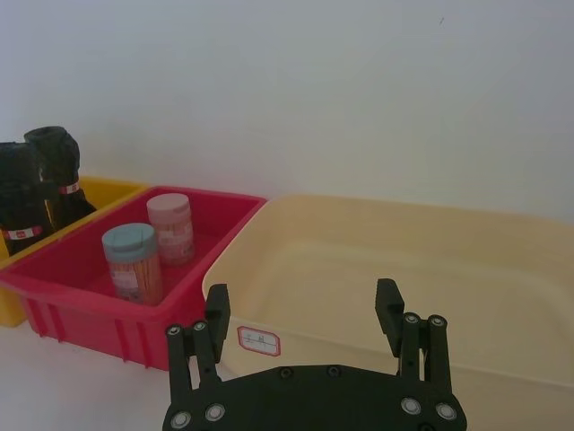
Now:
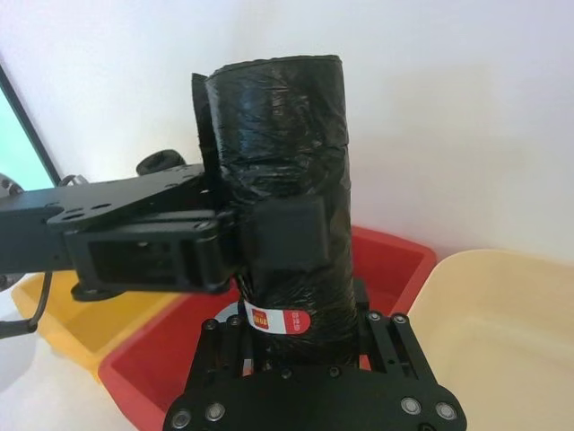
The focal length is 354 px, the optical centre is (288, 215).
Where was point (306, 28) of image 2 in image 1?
[174, 43]
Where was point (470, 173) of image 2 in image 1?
[284, 143]
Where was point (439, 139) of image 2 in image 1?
[264, 121]
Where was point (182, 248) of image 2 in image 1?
moved
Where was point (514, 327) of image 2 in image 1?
[319, 245]
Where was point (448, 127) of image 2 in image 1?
[269, 113]
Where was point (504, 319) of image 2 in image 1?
[313, 241]
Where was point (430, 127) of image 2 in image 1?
[258, 112]
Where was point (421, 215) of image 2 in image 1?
[257, 176]
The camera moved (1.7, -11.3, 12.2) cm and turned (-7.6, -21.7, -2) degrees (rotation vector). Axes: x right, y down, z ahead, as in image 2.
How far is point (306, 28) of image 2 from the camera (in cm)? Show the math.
Match in image 1: (174, 43)
Lens distortion: small
Without the rotation = (174, 43) rotated by (7.6, 21.7, 2) degrees = (316, -12)
Shift in y = -12 - 28 = -40 px
Pixels from centre = -12 - 215 = -227 px
Depth = (focal length * move down - pixels from centre * move ahead) / shift = (354 * (-11.3) - (-227) * 12.2) / (-40) = (-4000.2 - (-2769.4)) / (-40) = -1230.8 / (-40) = 30.8 cm
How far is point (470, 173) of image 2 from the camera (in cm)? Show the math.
Match in image 1: (284, 143)
Lens distortion: small
Without the rotation = (284, 143) rotated by (7.6, 21.7, 2) degrees = (431, 87)
Shift in y = 87 - 173 = -86 px
Pixels from centre = 87 - 215 = -128 px
Depth = (focal length * move down - pixels from centre * move ahead) / shift = (354 * (-11.3) - (-128) * 12.2) / (-86) = (-4000.2 - (-1561.6)) / (-86) = -2438.6 / (-86) = 28.4 cm
